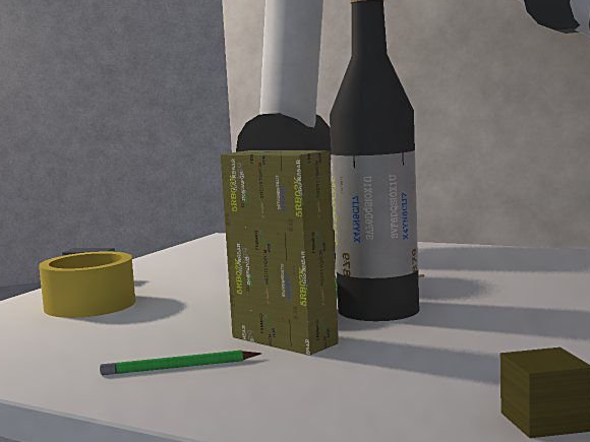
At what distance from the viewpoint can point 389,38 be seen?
1156 millimetres

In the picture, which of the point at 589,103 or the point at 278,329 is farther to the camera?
the point at 589,103

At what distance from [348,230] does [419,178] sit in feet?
1.497

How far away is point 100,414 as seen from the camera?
547 millimetres

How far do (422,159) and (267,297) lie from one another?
0.551 metres

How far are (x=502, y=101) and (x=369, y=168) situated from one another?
44.8 centimetres

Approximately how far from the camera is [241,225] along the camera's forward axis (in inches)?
26.74

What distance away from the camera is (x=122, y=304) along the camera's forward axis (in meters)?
0.818

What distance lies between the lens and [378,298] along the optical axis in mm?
735

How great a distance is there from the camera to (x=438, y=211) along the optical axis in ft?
3.816

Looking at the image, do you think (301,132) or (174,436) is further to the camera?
(301,132)

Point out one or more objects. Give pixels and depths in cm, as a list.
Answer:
- pen (175, 362): 63.1 cm
- cube (547, 392): 48.3 cm
- box (281, 248): 65.3 cm

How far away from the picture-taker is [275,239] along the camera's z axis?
656mm

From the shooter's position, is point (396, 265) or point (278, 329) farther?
point (396, 265)

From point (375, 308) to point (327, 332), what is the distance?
8.6 centimetres

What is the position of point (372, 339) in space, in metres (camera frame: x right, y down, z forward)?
(0.065, 0.100, 0.685)

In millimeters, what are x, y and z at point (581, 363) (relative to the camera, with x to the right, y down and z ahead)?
(169, 84, 493)

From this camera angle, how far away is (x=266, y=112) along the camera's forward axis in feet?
3.199
